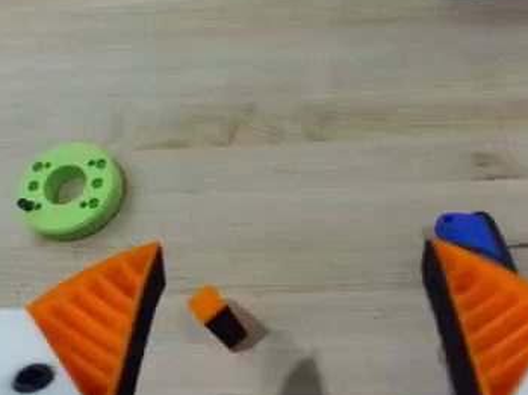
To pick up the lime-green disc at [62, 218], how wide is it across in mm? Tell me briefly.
Something like 93 millimeters.
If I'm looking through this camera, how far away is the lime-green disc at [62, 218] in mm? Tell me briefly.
458 millimeters or so.
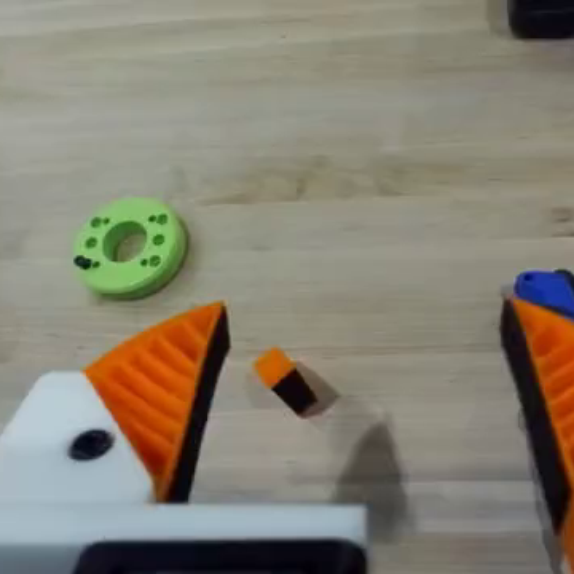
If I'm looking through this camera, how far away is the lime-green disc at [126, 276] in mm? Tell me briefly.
459 millimeters or so.
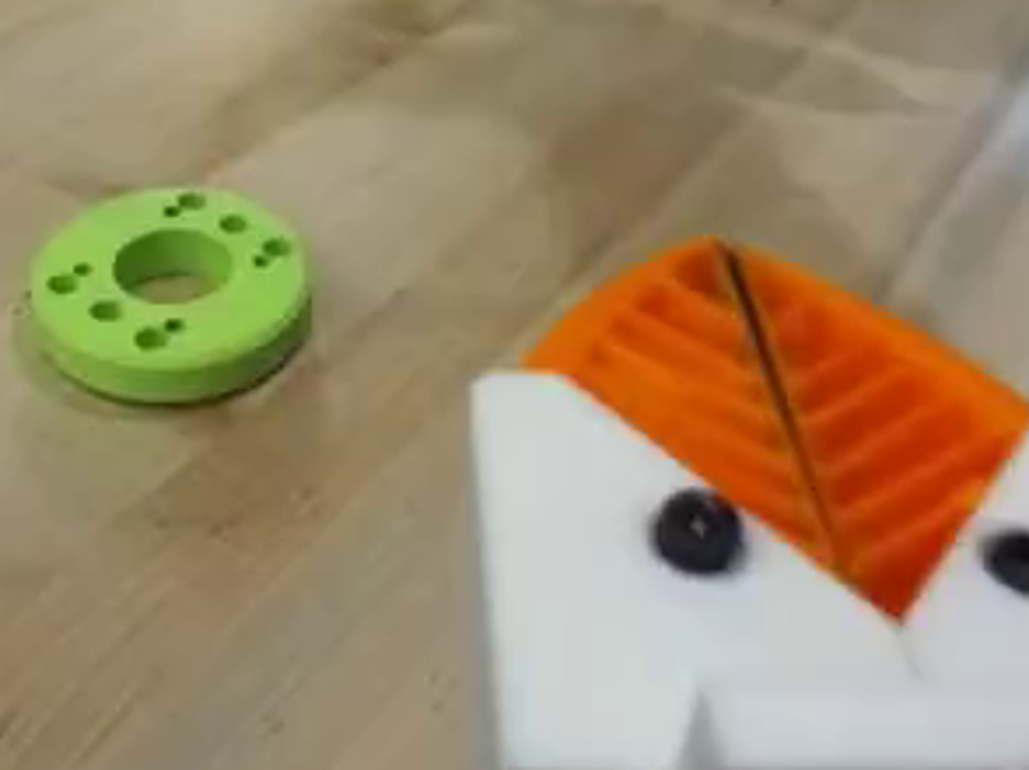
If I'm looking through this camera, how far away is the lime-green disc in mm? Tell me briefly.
425 millimeters or so.
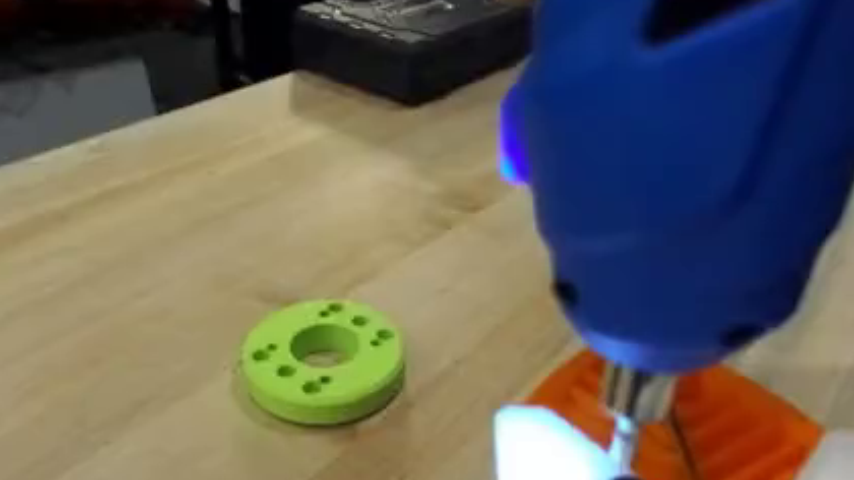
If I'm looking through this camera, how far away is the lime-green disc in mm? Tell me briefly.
429 millimeters or so.
